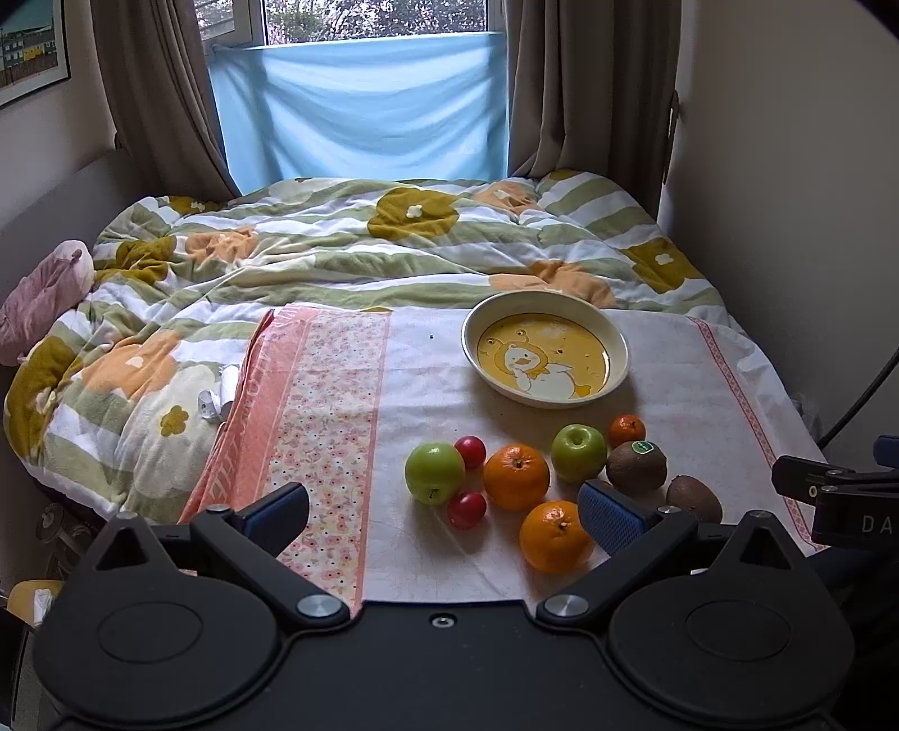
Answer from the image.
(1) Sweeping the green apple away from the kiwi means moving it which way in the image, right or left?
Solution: Left.
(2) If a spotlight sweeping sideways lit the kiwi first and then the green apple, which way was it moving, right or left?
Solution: Left.
